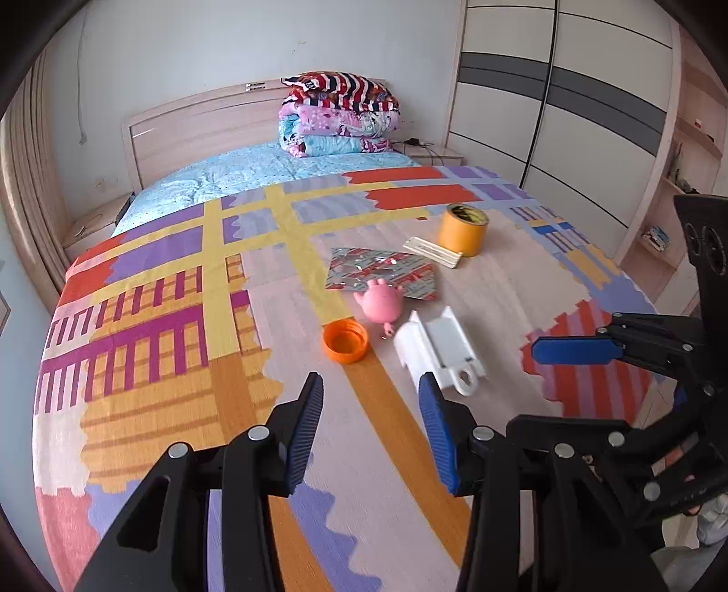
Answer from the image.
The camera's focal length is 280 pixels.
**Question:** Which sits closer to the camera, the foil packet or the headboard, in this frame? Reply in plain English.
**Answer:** The foil packet, I think.

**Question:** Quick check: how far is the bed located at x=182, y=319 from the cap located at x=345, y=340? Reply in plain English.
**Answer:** Close to 5.4 inches.

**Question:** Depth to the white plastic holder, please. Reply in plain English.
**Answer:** It's about 6.7 inches away.

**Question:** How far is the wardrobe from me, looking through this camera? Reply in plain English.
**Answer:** Depth: 44.5 inches.

